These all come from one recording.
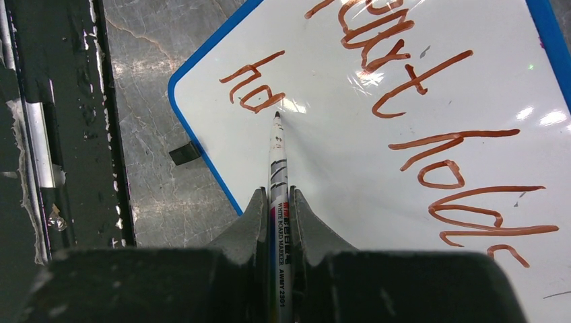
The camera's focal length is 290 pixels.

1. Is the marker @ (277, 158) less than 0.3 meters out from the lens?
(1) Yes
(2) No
1
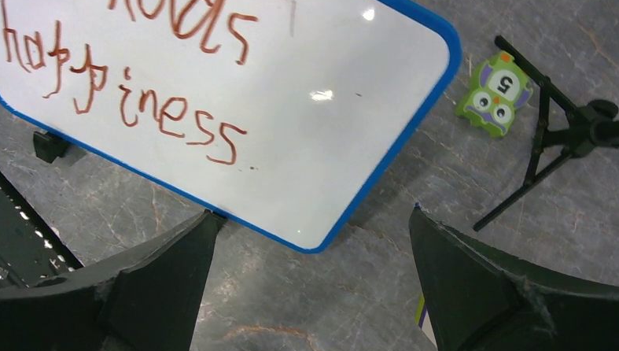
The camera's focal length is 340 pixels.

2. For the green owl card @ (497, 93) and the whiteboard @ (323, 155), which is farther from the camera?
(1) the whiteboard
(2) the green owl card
2
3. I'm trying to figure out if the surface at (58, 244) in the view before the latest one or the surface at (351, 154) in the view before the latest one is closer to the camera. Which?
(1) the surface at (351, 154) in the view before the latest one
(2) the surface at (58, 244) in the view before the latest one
1
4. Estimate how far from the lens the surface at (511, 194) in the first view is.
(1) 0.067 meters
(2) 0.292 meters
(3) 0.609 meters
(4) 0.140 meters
4
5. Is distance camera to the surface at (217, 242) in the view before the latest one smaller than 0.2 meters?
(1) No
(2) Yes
2
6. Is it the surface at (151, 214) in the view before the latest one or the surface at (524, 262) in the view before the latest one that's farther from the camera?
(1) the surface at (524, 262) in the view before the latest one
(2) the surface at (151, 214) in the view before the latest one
2
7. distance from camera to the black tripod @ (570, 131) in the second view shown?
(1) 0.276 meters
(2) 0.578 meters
1
